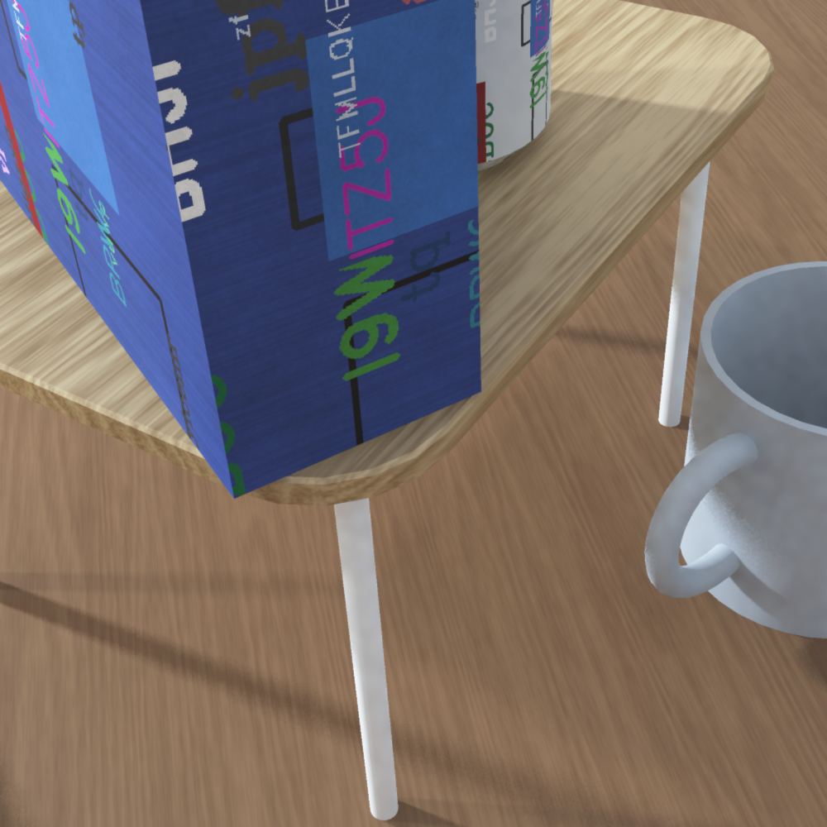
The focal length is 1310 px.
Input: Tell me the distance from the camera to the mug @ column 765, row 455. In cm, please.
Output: 37.9
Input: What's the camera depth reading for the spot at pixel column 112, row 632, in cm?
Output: 43.1
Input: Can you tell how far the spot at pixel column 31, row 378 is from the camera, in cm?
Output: 29.4
